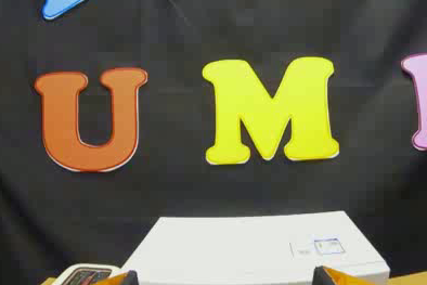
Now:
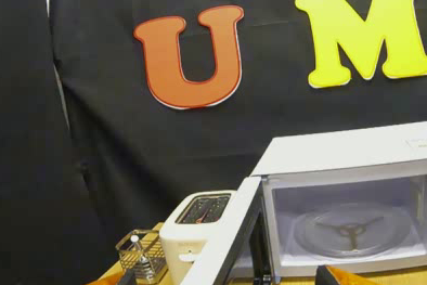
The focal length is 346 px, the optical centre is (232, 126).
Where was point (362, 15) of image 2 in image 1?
[270, 91]
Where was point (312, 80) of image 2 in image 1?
[209, 156]
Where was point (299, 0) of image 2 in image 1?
[207, 69]
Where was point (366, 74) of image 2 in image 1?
[267, 154]
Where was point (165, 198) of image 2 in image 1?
[56, 255]
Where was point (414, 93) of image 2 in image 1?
[315, 175]
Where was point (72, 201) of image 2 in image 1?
out of view
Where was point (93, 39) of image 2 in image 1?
out of view
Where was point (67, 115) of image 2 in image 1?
out of view
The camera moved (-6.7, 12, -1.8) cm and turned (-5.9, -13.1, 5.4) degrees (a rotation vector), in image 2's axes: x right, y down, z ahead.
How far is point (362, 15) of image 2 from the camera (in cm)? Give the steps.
Same point in image 1: (270, 91)
Lens distortion: too large to triangulate
Estimated depth ≈ 80.5 cm
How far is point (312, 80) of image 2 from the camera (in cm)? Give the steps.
Same point in image 1: (209, 156)
Lens distortion: too large to triangulate
Estimated depth ≈ 84.4 cm
